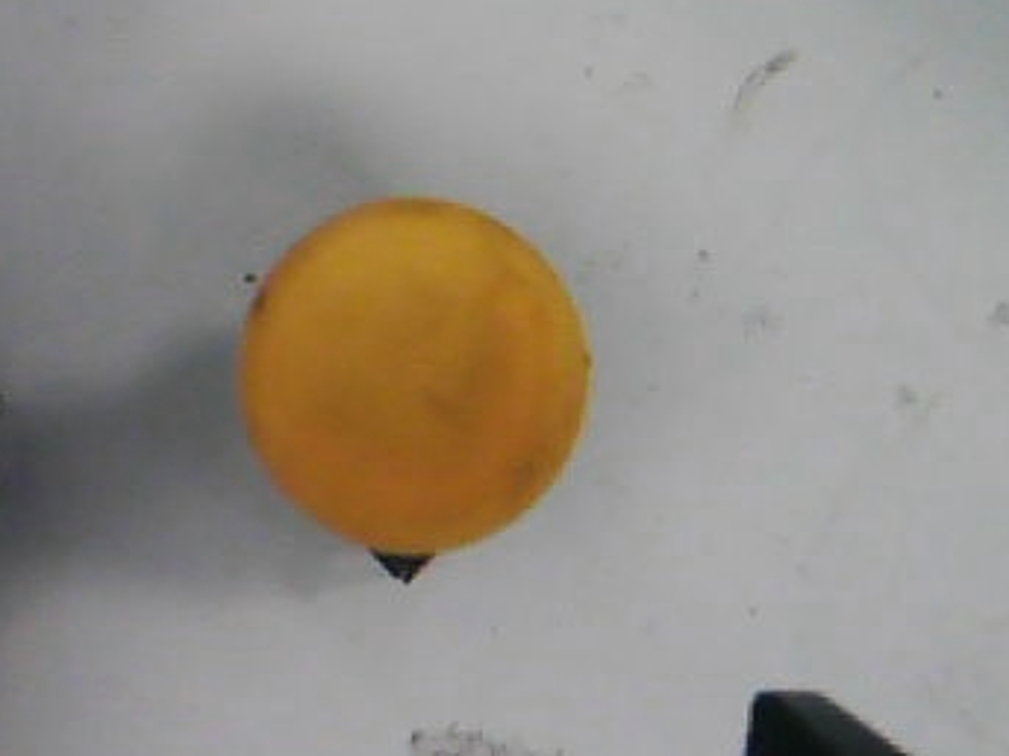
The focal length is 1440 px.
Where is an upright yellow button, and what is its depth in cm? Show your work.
Pixel: (416, 372)
Edges: (289, 249), (538, 498)
Apparent size = √((538 - 289)² + (498 - 249)²) = 352 px
Actual size ≈ 3.8 cm
Depth = focal length × actual size / apparent size = 1440 × 3.8 / 352 = 15.5 cm
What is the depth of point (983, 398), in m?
0.24
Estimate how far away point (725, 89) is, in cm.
24.4
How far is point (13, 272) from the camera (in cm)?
24.1
